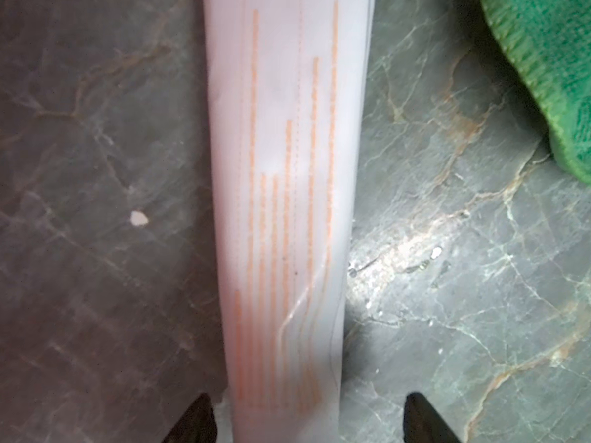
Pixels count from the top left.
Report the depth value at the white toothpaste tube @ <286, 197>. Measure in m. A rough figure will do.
0.08 meters
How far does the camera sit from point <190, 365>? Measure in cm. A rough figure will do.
11 centimeters
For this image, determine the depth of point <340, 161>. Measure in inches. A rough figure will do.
3 inches
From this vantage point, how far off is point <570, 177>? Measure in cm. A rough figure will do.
12 centimeters
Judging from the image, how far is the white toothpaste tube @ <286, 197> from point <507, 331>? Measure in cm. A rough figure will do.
10 centimeters
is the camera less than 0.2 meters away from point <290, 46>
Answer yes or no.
yes
